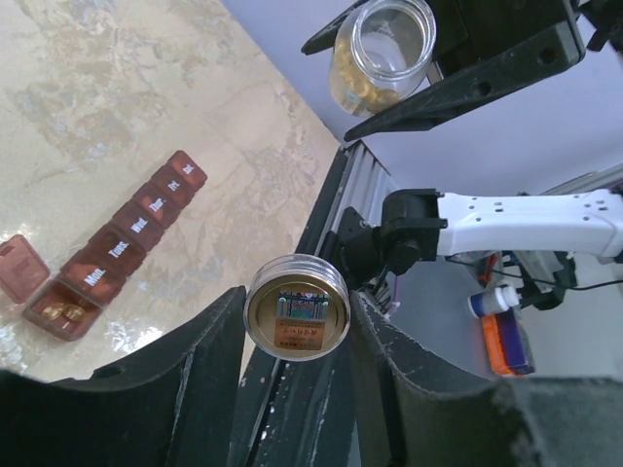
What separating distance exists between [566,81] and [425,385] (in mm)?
691

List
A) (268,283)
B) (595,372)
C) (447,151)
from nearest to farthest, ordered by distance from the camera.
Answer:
(268,283), (447,151), (595,372)

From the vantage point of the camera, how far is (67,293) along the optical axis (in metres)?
0.253

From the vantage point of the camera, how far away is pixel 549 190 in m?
0.704

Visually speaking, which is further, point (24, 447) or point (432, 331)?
point (432, 331)

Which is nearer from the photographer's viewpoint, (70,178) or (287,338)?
(287,338)

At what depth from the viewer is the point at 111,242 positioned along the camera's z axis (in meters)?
0.287

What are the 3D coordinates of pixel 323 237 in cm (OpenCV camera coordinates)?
(0.8, 0.2, 53.6)

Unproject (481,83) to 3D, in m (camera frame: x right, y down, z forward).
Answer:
(0.090, -0.084, 0.207)

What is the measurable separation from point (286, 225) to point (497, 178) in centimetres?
45.8

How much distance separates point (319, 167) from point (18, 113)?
1.272 ft

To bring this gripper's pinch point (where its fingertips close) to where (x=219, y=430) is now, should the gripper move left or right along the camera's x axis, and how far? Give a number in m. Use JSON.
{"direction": "left", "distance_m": 0.019}

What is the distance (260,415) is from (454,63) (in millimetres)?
333

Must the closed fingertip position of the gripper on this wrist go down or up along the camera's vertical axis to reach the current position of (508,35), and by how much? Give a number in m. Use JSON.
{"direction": "up", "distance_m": 0.135}

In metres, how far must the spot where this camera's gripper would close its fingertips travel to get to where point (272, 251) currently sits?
0.304

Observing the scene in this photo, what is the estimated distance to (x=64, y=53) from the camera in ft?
1.137

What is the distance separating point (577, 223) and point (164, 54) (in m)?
0.500

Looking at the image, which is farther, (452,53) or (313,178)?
(313,178)

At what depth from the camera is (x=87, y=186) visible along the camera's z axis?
0.315 meters

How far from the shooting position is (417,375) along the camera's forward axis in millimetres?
72

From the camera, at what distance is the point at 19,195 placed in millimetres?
276

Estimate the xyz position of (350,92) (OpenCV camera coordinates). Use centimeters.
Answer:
(1.8, -7.7, 20.4)

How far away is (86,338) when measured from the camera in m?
0.273

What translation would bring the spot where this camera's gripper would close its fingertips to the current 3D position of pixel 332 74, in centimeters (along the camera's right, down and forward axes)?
(1.6, -11.5, 6.3)

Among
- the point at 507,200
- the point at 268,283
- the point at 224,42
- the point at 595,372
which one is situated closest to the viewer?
the point at 268,283

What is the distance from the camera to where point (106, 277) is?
0.276 meters

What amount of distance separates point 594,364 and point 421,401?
253.1 centimetres
